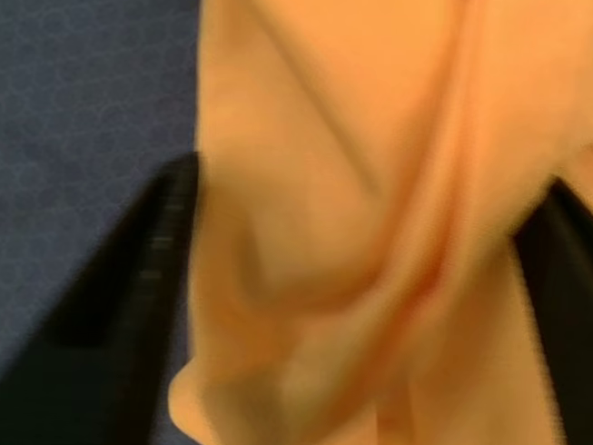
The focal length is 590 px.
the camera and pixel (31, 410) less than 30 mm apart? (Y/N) N
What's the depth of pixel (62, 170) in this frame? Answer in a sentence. Along the camera's viewing axis, pixel (62, 170) is 168 mm out.
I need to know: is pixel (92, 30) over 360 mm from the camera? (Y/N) N
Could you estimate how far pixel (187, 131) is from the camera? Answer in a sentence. The camera sees pixel (187, 131) at a depth of 158 mm.
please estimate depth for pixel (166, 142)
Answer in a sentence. From the viewpoint of this photo, pixel (166, 142) is 160 mm away.
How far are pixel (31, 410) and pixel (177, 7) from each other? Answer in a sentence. The direct distance between pixel (31, 410) and pixel (177, 7) works out to 117 mm.
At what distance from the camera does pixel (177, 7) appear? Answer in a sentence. Pixel (177, 7) sits 155 mm from the camera.
